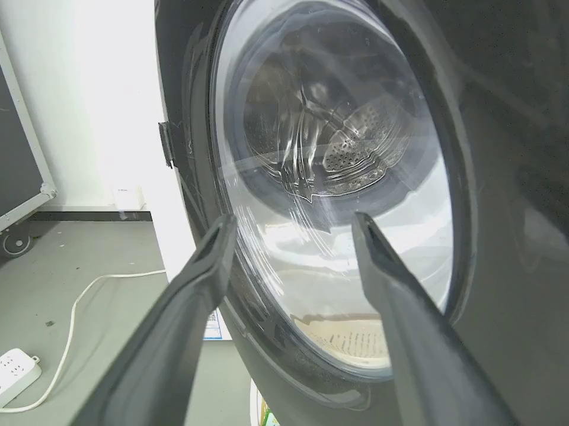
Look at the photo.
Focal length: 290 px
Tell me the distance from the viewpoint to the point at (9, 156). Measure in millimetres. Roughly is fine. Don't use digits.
Eight hundred eighty-two millimetres
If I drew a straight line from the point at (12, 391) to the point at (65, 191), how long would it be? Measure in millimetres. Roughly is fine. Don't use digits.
Seven hundred forty-four millimetres
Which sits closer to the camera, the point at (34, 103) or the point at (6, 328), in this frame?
The point at (6, 328)
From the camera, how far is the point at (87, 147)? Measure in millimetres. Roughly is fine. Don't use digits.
One thousand twenty millimetres
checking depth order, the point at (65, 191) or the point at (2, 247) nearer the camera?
The point at (2, 247)
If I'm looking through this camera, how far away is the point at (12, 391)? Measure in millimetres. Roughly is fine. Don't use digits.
Five hundred seventy-nine millimetres
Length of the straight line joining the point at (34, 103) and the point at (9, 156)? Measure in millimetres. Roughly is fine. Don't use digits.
Two hundred millimetres
